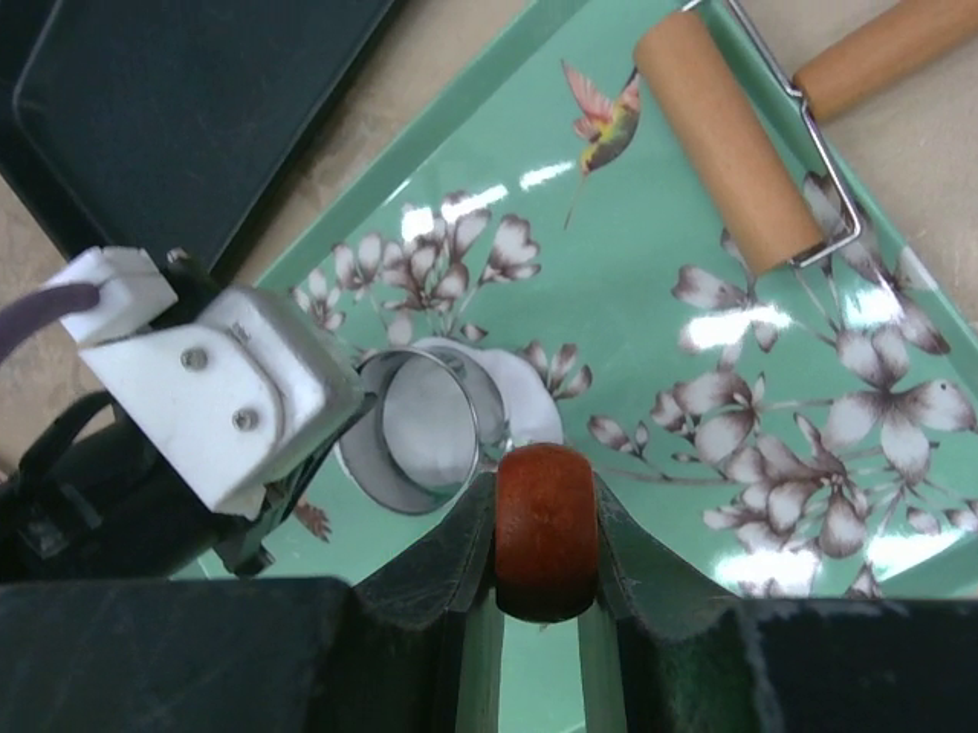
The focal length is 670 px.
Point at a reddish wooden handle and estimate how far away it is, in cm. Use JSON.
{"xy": [547, 489], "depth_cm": 11.3}
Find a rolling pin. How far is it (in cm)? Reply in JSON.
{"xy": [725, 138], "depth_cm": 25.7}
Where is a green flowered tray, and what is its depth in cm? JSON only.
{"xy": [625, 260], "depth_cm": 30.9}
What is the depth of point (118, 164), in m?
0.424
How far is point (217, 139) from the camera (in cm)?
39.1
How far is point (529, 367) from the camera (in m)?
0.328
